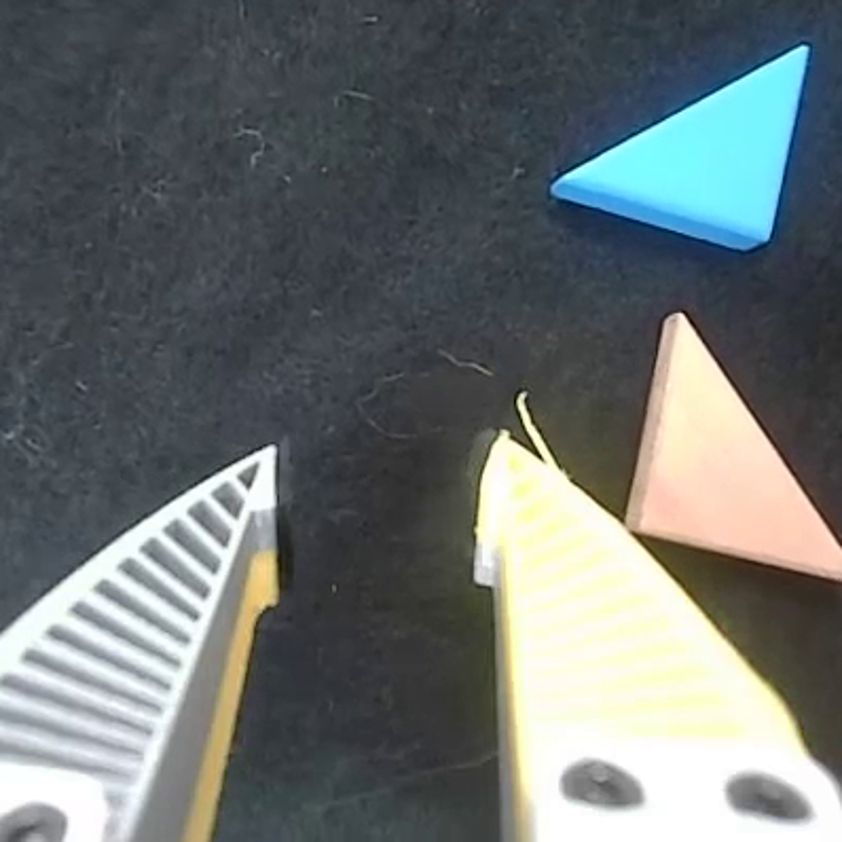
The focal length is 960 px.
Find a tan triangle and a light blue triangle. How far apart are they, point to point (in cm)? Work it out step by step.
Tan triangle: pixel (714, 489), depth ≈ 15.1 cm
Light blue triangle: pixel (699, 174), depth ≈ 15.2 cm
Gap in the image plane ≈ 4.9 cm
Depth gap = 15.2 - 15.1 = 0.1 cm
Total distance = √(gap in the image plane² + depth gap²) = √(4.9² + 0.1²) = 4.9 cm
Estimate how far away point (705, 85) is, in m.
0.162
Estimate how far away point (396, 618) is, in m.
0.148
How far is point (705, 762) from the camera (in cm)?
7.5
